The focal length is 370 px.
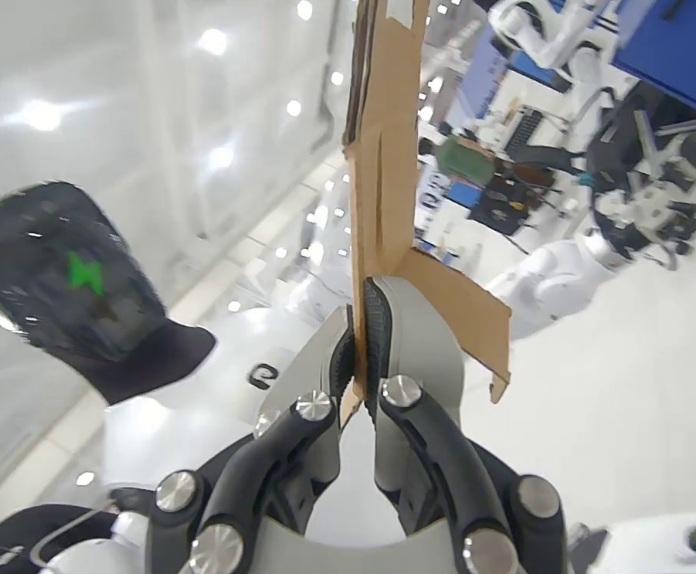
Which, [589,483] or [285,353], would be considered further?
[589,483]

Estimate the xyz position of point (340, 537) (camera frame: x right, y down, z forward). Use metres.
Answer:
(-0.005, 0.282, 0.401)

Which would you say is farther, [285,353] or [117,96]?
[117,96]

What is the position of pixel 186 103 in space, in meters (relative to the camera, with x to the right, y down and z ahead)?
(-1.798, -2.071, 4.250)

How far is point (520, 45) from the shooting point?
201.7 centimetres

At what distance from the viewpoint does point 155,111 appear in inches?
155.92

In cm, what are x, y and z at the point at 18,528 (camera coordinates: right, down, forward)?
(-63.7, 46.5, 64.8)

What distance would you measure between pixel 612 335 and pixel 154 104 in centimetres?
448.3

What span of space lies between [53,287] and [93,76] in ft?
13.074

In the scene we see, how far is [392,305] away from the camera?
0.345 ft

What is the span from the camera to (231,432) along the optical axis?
373mm

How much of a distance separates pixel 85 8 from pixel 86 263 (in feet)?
12.832

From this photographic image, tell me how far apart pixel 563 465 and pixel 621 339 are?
652mm

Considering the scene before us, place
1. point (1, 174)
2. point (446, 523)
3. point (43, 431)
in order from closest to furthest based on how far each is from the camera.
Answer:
point (446, 523) < point (1, 174) < point (43, 431)

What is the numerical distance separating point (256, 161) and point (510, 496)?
19.654 ft

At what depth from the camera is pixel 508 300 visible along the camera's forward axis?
58.3 cm

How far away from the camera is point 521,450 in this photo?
6.447ft

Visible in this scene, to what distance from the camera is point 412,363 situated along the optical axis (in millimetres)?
96

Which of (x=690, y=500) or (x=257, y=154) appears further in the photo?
(x=257, y=154)

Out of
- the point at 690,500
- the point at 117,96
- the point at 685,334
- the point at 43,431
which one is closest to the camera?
the point at 690,500

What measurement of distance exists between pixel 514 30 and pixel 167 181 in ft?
13.092

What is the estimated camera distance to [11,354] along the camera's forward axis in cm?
377.2

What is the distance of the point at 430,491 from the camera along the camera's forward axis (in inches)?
2.80
